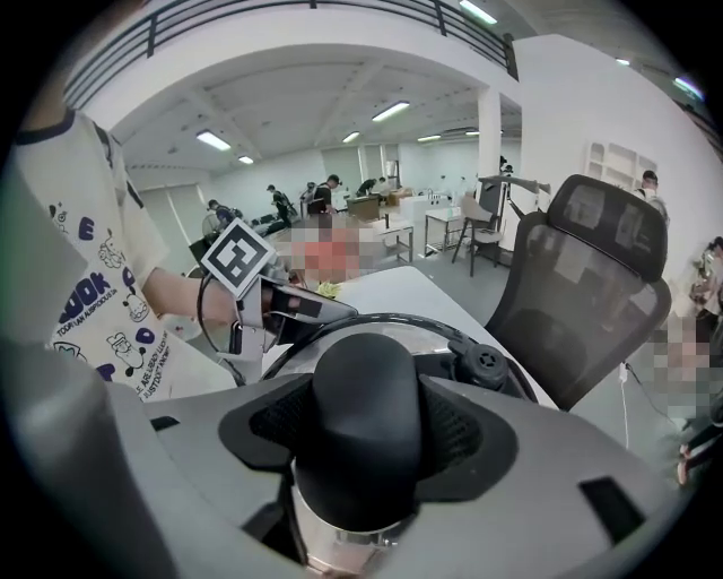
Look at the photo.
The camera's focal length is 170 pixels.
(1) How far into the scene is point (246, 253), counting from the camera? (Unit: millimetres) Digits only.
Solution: 145
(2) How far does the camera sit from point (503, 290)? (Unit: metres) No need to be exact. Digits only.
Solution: 1.61
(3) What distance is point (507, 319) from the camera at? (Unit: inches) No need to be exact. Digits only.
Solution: 20
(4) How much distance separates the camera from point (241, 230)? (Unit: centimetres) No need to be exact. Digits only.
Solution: 15
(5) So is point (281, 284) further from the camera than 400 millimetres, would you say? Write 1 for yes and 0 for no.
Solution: 0
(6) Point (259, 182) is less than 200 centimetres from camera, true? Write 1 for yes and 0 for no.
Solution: 0
